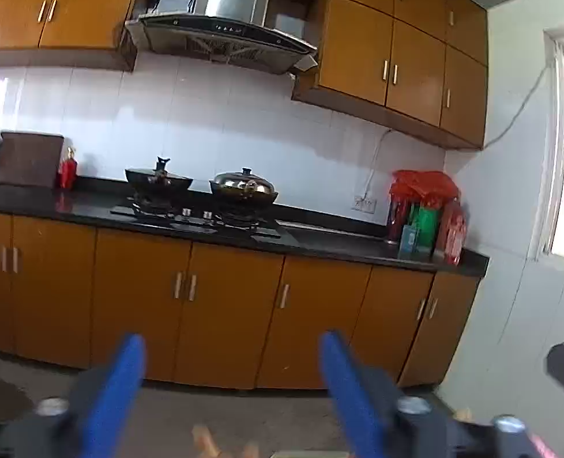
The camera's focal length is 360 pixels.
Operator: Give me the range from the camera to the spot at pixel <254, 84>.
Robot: 1.88 meters
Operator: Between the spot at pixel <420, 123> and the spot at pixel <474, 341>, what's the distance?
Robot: 1.26 meters
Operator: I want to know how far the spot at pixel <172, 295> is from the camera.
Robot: 1.38 meters
